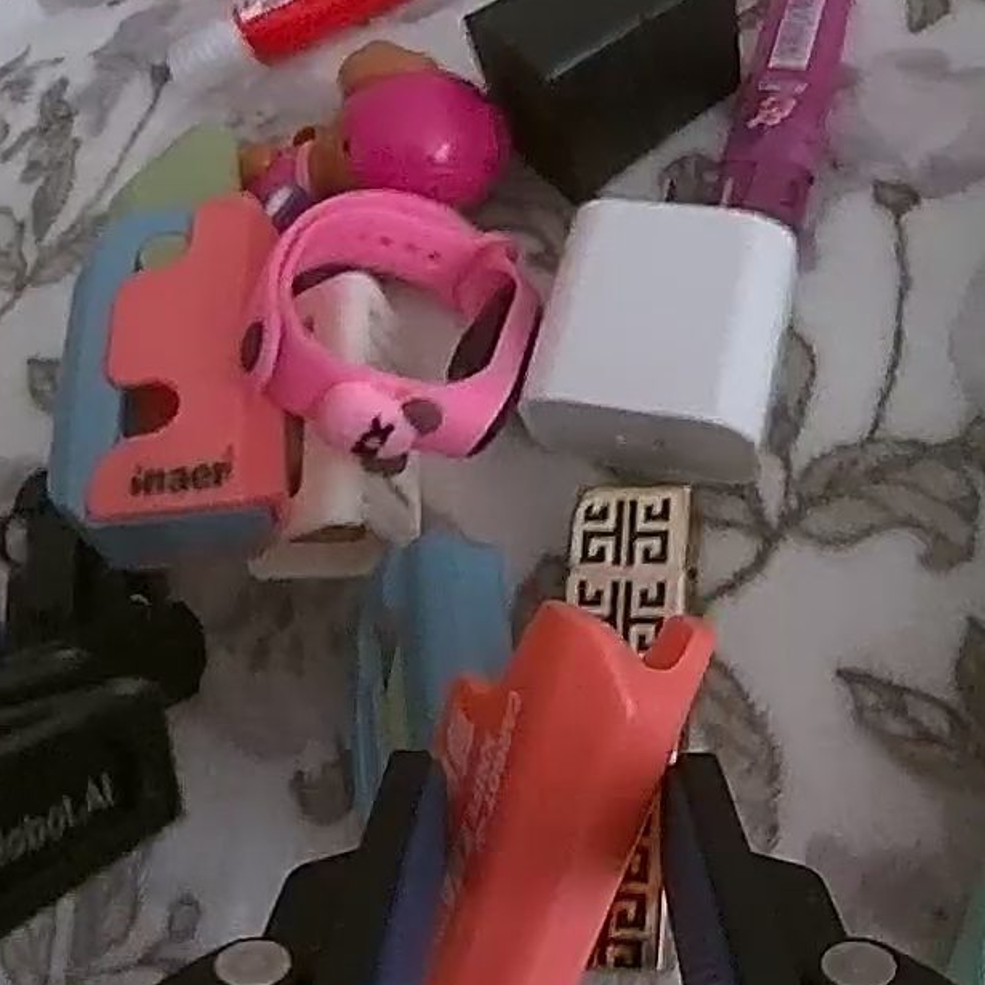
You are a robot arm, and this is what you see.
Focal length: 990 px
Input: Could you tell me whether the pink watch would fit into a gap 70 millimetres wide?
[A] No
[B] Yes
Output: B
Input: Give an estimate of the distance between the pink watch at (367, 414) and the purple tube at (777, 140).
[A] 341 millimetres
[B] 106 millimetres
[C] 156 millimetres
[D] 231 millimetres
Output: B
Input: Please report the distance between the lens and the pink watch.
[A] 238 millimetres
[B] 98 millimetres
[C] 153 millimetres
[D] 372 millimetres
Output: C
